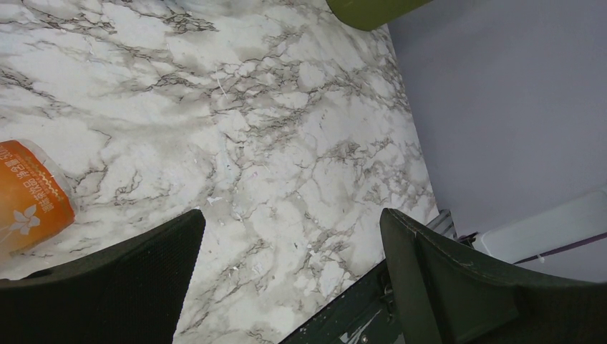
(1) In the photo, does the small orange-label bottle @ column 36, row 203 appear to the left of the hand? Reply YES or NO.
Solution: YES
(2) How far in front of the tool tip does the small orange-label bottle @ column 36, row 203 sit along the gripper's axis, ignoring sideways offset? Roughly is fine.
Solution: 2 centimeters
